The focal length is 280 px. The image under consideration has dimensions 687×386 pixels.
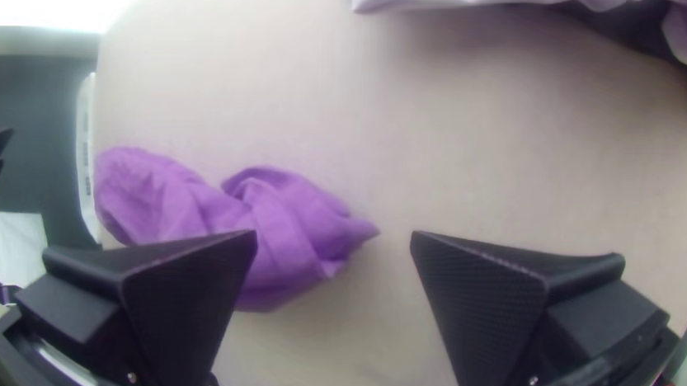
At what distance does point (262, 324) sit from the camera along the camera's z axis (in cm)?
28.2

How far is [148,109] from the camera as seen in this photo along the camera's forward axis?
34.5 cm

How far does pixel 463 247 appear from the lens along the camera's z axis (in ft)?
0.258

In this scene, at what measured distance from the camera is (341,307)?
8.92 inches

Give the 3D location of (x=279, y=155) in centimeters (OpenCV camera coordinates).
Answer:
(-5.3, -3.1, 23.0)

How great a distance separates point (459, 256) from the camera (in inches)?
3.15

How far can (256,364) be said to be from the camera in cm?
30.9

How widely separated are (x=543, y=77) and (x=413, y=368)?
0.238 metres

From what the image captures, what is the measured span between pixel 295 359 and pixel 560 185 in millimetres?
291

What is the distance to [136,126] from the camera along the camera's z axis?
1.231 feet

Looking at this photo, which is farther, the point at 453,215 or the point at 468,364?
the point at 453,215

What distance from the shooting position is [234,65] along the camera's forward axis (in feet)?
0.792

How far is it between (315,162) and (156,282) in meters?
0.173

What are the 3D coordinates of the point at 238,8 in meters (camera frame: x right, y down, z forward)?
(-0.107, -0.186, 0.230)

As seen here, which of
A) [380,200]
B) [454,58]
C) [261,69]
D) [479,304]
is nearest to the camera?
[479,304]

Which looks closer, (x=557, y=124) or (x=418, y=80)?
(x=557, y=124)

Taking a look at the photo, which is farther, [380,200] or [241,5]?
[241,5]

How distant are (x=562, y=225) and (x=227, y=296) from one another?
0.183 m

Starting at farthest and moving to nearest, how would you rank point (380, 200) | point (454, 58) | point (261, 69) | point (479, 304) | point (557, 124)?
point (261, 69) → point (380, 200) → point (454, 58) → point (557, 124) → point (479, 304)

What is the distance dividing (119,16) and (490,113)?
79.0cm

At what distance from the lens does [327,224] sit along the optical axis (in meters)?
0.134

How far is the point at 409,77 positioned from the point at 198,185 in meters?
0.203

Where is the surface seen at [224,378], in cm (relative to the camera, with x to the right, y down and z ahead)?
(-19.3, 31.7, 37.0)
